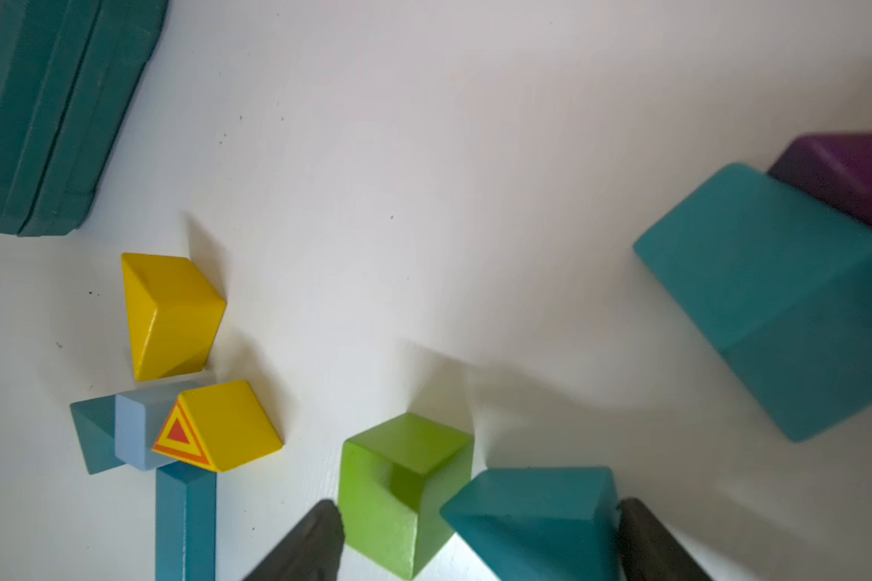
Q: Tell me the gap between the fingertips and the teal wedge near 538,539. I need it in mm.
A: ~17mm
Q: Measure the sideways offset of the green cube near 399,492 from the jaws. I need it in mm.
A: left: 20mm
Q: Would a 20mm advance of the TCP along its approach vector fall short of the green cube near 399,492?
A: nope
